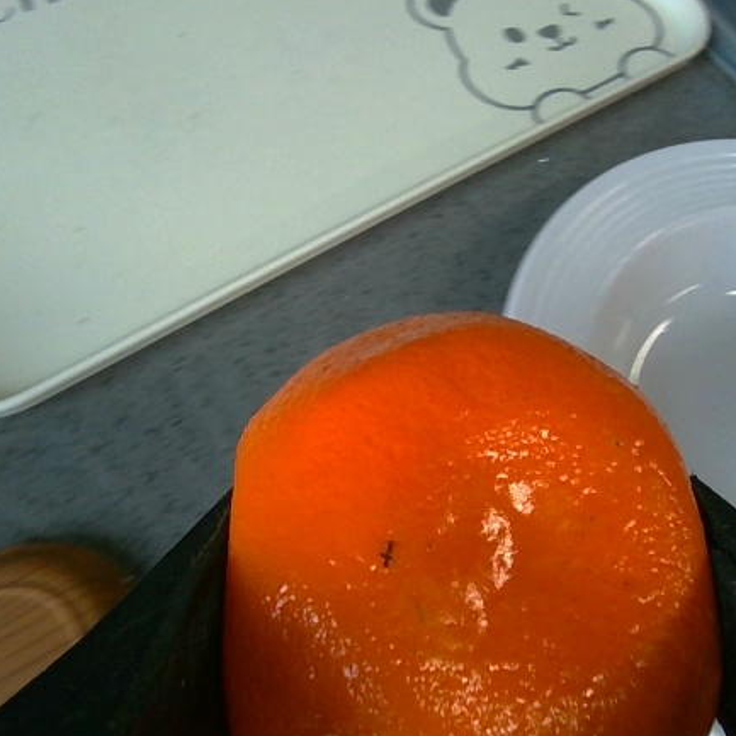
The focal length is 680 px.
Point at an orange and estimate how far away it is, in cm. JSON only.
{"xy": [469, 571], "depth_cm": 7.5}
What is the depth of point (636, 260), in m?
0.237
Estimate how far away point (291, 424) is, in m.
0.083
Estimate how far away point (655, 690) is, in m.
0.075
